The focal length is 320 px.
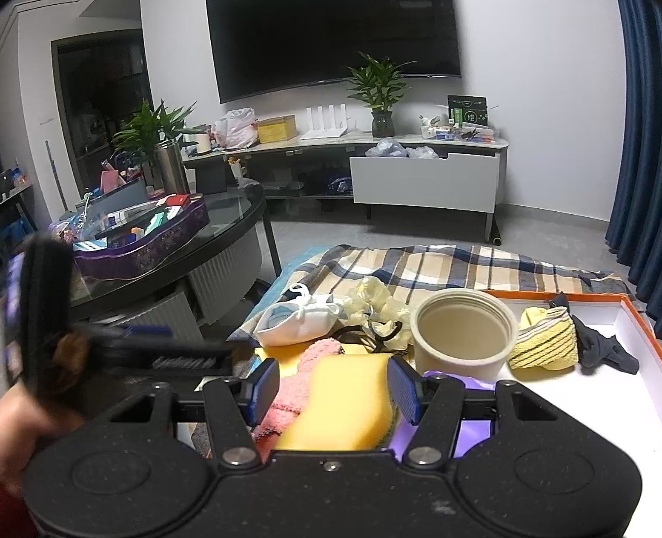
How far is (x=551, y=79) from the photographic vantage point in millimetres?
1053

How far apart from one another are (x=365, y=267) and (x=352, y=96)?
1.173 meters

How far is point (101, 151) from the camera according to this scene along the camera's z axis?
101.64 inches

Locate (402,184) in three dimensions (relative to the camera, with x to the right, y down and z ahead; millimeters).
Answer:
(286, -344, 1232)

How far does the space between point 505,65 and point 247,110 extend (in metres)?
1.374

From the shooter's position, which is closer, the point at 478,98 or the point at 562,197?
the point at 478,98

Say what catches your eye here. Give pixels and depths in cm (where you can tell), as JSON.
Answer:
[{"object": "woven plaid cotton blanket", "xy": [436, 266], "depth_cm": 48.7}, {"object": "matt beige paper cup", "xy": [464, 336], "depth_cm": 26.6}, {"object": "fuzzy pink fleece cloth", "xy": [293, 387], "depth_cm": 25.2}, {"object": "glossy black glass desk", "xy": [235, 218]}]

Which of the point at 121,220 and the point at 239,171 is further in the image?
the point at 239,171

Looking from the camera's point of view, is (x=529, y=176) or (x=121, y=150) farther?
(x=529, y=176)

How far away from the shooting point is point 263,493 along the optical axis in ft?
0.144

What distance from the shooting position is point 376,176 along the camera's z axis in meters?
1.252

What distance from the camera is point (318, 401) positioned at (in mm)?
217

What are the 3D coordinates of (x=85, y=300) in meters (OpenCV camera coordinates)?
(-0.430, 0.048, 0.430)

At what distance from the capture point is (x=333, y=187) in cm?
150.6

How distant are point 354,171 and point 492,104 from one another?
81.9cm

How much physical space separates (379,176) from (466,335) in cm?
108.1

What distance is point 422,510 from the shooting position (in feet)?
0.127

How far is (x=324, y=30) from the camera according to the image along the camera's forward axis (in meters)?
1.309
